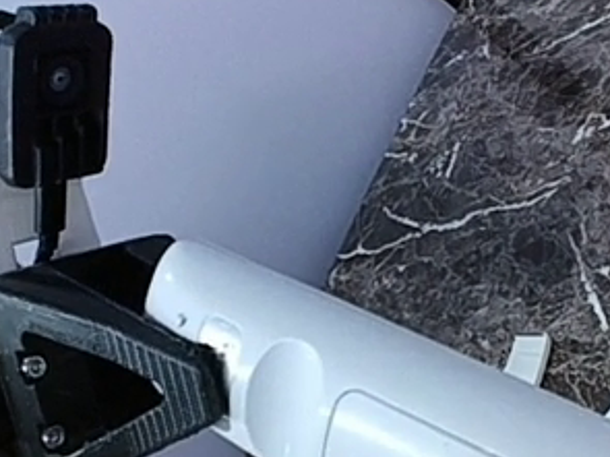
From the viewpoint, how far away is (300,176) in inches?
29.60

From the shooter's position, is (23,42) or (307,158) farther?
(307,158)

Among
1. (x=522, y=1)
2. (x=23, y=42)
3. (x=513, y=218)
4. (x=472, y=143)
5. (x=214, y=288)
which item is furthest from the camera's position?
(x=522, y=1)

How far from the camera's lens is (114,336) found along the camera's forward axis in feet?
0.555

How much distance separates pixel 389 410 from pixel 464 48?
635 millimetres

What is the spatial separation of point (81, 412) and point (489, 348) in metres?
0.318

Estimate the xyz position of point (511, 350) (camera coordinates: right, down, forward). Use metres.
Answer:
(0.131, 0.077, 0.431)

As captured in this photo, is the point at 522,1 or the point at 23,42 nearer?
the point at 23,42

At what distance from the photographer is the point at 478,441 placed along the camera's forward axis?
0.123m

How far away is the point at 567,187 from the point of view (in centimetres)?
46.6

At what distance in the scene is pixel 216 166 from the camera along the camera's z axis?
71.8cm

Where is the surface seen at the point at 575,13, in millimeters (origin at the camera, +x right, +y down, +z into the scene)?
(227, -193, 566)

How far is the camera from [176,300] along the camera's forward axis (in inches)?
6.72

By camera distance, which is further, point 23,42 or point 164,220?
point 164,220

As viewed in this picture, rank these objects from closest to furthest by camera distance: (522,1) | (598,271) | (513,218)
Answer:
(598,271) < (513,218) < (522,1)

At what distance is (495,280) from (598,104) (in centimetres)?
15.1

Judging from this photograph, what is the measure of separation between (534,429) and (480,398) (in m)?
0.012

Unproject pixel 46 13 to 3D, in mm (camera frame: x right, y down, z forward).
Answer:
(-77, -65, 196)

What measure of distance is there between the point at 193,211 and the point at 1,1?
28.9cm

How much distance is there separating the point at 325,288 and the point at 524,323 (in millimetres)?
290

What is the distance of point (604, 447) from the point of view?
0.379 ft

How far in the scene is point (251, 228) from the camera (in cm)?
72.9

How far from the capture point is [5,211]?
0.720 ft
